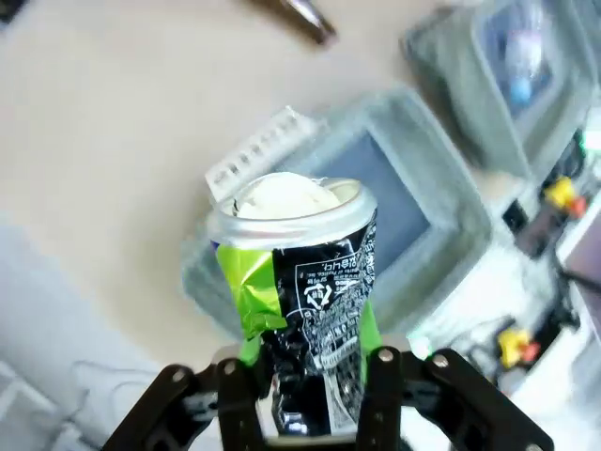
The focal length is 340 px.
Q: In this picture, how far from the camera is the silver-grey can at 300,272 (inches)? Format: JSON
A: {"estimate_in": 4.1}
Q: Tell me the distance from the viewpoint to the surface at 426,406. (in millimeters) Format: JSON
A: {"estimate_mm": 99}
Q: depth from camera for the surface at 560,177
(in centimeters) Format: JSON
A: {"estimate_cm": 62.9}
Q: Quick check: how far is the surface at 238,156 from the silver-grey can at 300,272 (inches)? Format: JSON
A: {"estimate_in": 10.4}
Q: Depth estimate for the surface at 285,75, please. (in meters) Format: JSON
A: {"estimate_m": 0.335}
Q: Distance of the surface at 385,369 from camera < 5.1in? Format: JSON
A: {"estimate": true}
